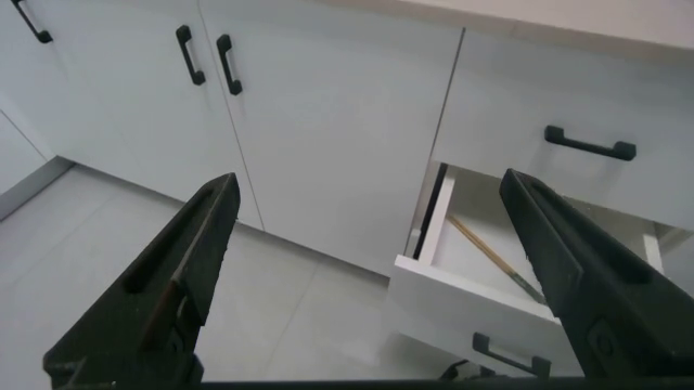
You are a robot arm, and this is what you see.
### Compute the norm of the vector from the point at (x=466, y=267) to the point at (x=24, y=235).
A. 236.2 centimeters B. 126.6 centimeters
B

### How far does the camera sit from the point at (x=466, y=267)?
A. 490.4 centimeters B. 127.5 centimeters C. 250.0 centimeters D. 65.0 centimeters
D

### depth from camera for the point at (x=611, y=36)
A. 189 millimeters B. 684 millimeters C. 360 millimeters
C

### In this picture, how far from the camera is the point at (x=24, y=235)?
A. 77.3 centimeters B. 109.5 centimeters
B

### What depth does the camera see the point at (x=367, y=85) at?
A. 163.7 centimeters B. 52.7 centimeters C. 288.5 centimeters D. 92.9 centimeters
B

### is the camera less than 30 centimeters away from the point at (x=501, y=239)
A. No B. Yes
A

